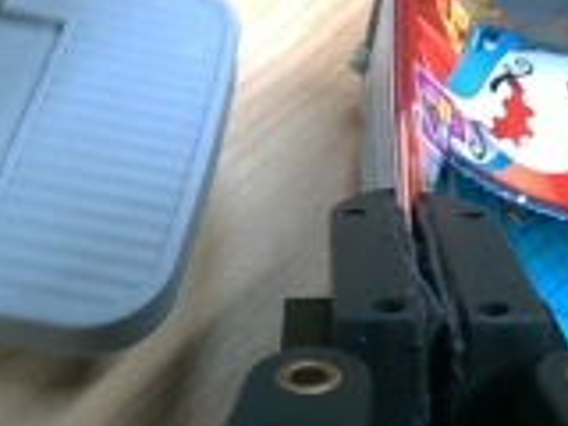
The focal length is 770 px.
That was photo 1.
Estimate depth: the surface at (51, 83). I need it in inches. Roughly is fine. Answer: approx. 5 inches
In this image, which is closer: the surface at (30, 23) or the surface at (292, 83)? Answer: the surface at (30, 23)
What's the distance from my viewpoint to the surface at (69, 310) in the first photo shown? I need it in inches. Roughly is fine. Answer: approx. 4 inches
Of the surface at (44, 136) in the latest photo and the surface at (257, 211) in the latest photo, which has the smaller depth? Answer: the surface at (44, 136) in the latest photo
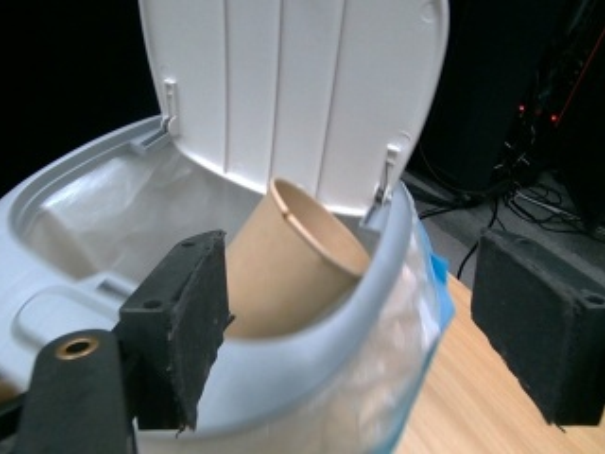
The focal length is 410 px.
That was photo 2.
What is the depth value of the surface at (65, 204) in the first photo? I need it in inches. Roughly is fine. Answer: approx. 4 inches
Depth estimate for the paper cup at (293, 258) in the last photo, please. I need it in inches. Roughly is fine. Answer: approx. 7 inches
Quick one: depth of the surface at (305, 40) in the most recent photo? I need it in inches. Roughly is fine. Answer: approx. 8 inches
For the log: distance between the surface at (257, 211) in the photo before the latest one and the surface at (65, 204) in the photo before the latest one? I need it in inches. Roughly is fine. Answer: approx. 2 inches
